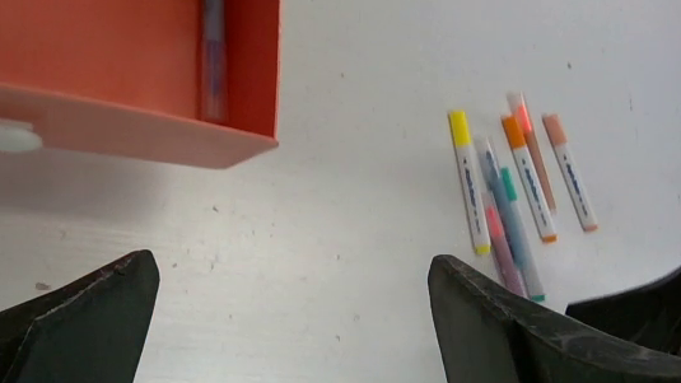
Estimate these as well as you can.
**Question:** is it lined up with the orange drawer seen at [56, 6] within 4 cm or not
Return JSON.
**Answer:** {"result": false}

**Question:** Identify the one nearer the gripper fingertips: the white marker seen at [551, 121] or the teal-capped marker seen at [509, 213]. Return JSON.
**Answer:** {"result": "teal-capped marker"}

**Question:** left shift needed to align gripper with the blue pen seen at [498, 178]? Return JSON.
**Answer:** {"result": false}

